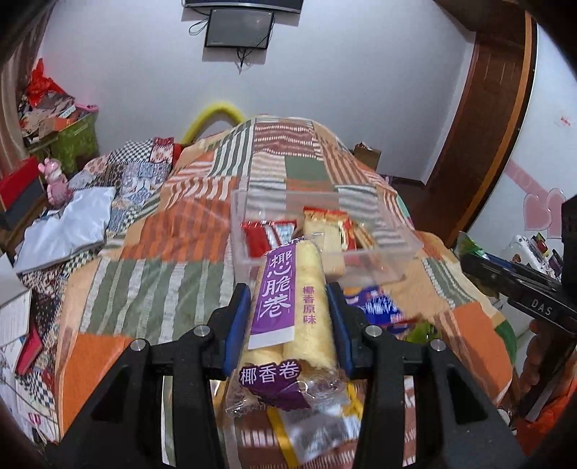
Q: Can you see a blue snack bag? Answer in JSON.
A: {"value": true}
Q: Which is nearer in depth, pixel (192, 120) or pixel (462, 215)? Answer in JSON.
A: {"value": "pixel (192, 120)"}
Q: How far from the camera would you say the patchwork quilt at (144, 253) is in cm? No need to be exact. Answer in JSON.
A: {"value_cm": 27}
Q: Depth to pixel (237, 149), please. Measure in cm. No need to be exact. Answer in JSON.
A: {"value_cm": 56}
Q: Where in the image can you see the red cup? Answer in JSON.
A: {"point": null}
